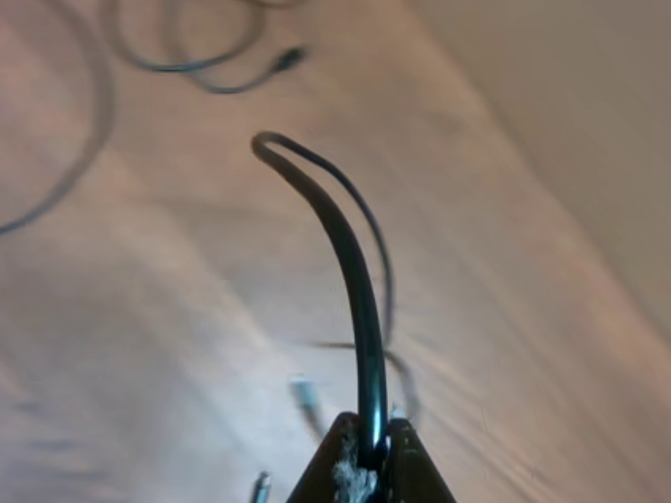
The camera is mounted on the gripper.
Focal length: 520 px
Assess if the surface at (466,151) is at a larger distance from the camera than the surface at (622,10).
yes
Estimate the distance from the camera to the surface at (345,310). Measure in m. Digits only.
0.492
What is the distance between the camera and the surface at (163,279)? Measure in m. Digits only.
0.446
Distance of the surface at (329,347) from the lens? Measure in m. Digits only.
0.478
